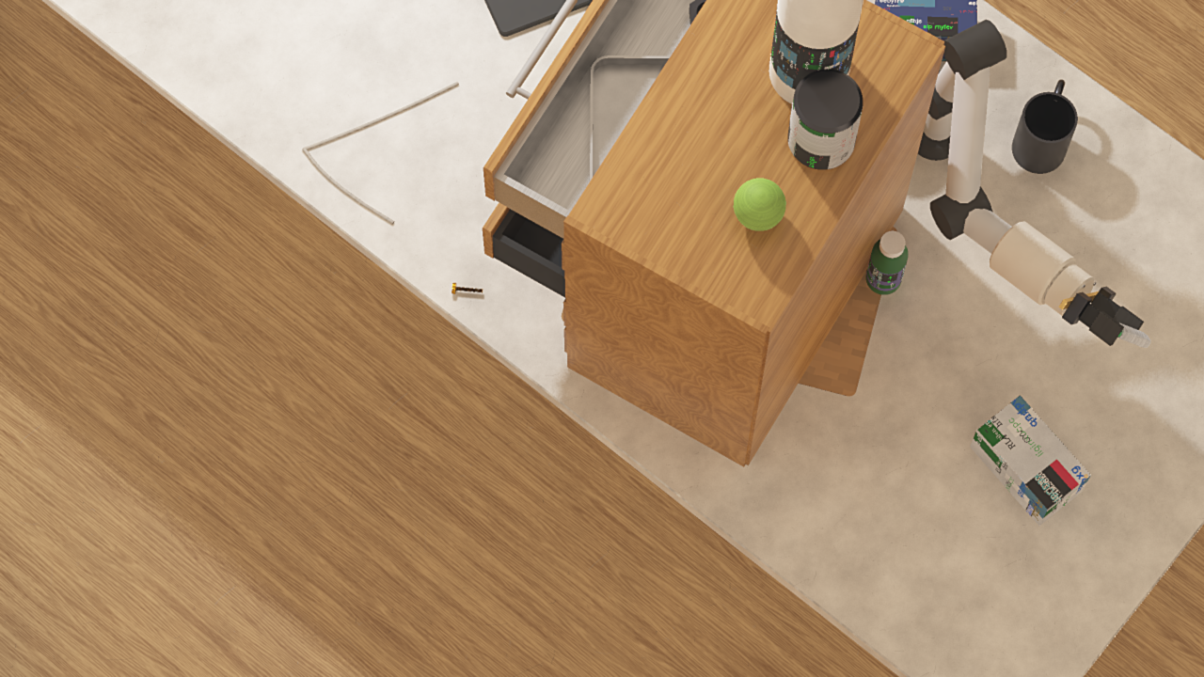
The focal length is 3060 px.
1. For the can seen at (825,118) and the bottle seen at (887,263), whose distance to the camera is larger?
bottle
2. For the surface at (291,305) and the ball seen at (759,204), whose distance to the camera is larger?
surface at (291,305)
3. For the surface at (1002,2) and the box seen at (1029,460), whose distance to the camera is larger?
surface at (1002,2)
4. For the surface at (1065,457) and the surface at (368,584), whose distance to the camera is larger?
surface at (368,584)
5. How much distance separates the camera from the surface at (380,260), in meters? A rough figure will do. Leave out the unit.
3.8
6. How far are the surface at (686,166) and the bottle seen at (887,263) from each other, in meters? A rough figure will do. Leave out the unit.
0.5
